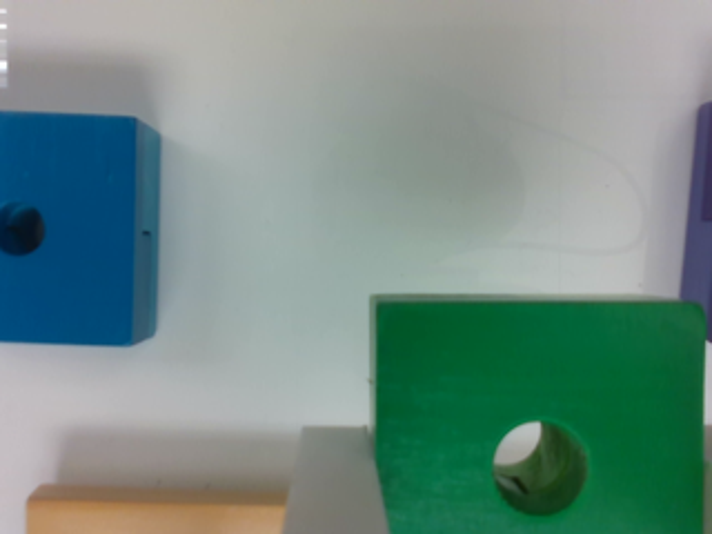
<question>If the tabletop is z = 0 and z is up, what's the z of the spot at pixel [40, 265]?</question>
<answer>Its height is 2.8 cm.</answer>
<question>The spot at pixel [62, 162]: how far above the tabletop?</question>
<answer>Its height is 2.9 cm.</answer>
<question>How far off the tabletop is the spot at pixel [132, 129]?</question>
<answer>It's 2.9 cm up.</answer>
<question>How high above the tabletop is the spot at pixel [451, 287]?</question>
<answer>Its height is 0.0 cm.</answer>
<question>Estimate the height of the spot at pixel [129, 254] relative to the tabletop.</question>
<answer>It's 2.8 cm up.</answer>
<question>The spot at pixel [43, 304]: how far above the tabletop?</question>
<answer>Its height is 2.8 cm.</answer>
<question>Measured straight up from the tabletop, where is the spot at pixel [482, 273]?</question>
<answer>Its height is 0.0 cm.</answer>
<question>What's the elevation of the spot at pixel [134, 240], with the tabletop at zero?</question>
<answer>It's 2.8 cm up.</answer>
